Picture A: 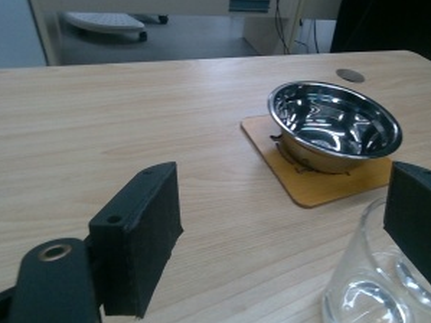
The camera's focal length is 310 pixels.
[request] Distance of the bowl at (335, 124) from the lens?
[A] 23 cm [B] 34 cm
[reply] [B] 34 cm
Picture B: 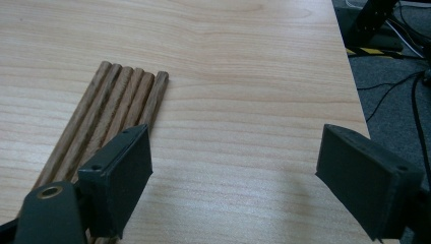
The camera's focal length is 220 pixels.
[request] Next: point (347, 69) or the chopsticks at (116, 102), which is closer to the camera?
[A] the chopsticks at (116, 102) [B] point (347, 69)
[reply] [A] the chopsticks at (116, 102)
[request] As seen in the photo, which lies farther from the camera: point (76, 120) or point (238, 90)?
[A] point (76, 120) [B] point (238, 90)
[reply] [B] point (238, 90)
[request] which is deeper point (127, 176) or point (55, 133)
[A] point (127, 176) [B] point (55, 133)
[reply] [B] point (55, 133)
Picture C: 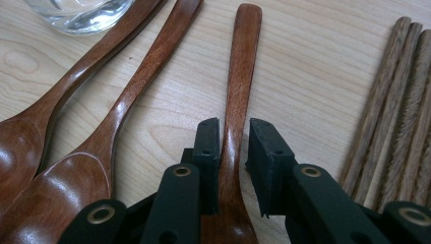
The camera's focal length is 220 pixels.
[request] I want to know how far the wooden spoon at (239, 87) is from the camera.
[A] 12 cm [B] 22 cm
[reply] [A] 12 cm
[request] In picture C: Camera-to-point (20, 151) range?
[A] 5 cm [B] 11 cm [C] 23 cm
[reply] [B] 11 cm
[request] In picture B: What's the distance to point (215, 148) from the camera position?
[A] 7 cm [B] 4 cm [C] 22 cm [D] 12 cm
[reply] [D] 12 cm
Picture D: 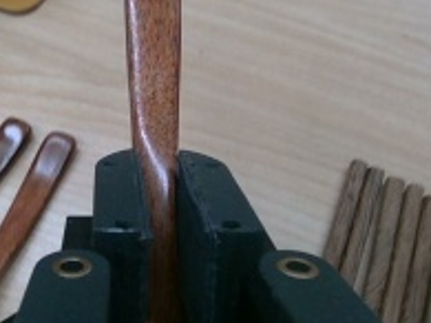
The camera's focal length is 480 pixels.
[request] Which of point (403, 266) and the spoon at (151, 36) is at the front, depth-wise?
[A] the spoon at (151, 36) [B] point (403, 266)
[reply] [A] the spoon at (151, 36)
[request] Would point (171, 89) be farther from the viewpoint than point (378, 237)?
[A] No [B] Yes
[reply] [A] No
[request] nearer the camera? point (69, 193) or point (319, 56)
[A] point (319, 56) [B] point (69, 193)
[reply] [B] point (69, 193)
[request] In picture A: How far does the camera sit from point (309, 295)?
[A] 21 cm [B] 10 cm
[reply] [A] 21 cm
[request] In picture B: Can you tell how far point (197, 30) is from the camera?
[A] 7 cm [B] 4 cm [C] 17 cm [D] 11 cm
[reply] [C] 17 cm
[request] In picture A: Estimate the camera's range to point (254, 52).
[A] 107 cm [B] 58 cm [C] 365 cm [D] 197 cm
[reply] [D] 197 cm
